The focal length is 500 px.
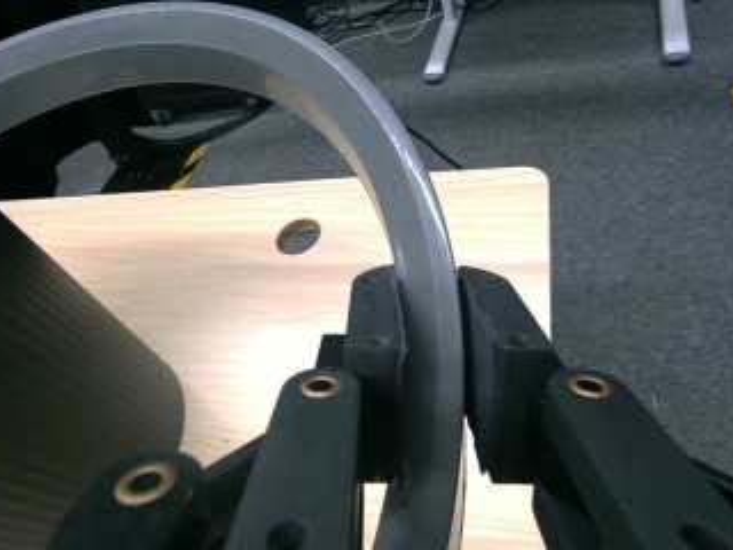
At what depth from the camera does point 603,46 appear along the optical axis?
5.188 feet

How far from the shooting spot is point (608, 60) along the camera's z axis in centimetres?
153.6

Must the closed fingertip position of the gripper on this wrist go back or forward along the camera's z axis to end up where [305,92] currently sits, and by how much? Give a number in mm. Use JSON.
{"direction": "forward", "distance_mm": 21}

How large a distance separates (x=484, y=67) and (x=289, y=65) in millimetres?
1734

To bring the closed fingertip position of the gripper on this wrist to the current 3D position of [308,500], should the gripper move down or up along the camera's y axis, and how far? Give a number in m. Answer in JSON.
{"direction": "down", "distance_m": 0.017}

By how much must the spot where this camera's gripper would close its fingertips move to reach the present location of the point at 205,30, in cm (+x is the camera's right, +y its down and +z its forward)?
(-6.1, -7.9, 3.8)

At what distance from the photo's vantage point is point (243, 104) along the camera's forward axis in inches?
75.25

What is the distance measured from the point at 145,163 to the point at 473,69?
1.215m

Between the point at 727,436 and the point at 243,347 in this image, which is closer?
the point at 243,347

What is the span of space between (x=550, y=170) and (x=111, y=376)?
1240 millimetres

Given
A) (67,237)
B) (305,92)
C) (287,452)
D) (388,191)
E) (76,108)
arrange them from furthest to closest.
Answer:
(76,108) > (67,237) > (305,92) > (388,191) > (287,452)

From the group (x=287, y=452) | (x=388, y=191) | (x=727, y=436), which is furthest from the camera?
(x=727, y=436)

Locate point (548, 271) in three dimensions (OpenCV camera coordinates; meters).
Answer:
(0.154, -0.003, 0.416)

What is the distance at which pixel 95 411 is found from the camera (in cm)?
33.8

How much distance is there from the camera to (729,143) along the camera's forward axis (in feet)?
3.993

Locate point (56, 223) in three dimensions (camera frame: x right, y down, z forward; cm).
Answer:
(-40.9, -6.8, 66.7)

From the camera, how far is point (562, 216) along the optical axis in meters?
1.229

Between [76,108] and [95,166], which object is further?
[95,166]

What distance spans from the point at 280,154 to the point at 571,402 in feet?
5.691

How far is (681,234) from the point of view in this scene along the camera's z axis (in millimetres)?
1106

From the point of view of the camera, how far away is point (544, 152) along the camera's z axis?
4.508ft

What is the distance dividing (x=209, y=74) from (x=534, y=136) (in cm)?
141.2

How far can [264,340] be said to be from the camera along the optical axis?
45.5cm

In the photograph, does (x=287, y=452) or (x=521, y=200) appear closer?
(x=287, y=452)

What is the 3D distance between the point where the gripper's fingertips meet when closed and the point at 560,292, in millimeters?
1087

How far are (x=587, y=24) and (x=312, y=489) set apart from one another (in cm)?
200.6

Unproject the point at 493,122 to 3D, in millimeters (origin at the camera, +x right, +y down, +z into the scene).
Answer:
(391, -467, 1509)
